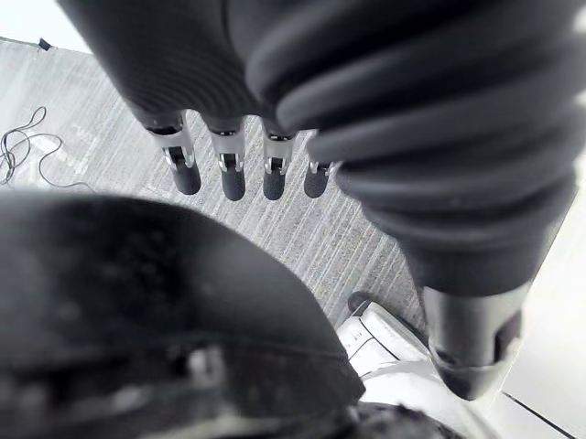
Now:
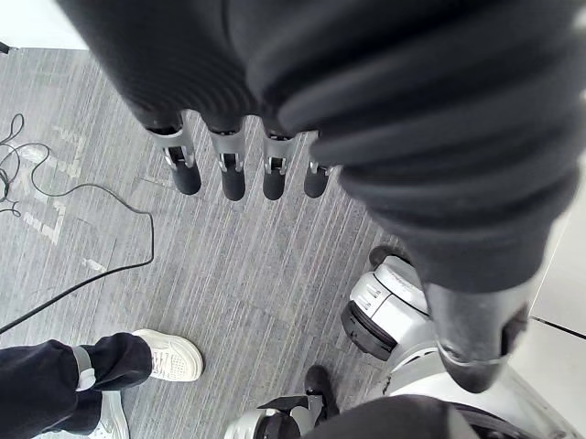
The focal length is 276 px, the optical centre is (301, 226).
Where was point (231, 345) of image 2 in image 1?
hidden
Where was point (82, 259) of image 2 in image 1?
hidden
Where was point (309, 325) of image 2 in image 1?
hidden
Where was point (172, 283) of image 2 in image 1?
hidden
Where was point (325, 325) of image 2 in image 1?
hidden
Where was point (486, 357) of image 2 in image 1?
on the gripper
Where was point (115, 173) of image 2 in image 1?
[119, 177]
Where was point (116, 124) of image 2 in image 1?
[132, 132]
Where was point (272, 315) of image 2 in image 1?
hidden
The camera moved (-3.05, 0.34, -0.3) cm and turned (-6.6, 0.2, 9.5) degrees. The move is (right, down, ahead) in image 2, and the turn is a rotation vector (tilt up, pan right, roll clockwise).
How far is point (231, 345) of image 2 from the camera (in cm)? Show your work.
In image 1: hidden, so can't triangulate
Estimated depth ≈ 72.1 cm
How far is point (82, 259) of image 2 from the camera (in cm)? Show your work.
In image 1: hidden, so can't triangulate
Estimated depth ≈ 95.9 cm
